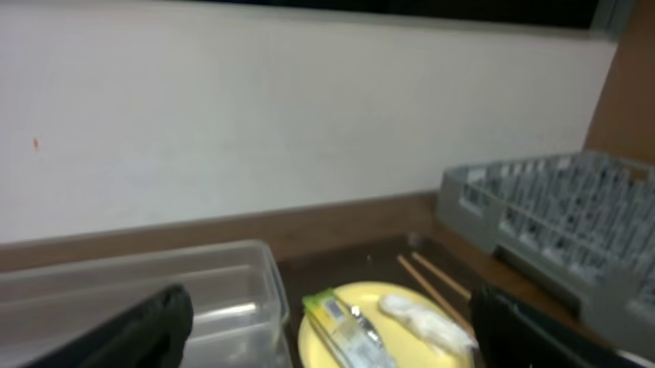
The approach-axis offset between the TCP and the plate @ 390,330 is 21.0 cm.
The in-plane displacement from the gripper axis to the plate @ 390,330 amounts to 7.3 cm right and 26.1 cm down.
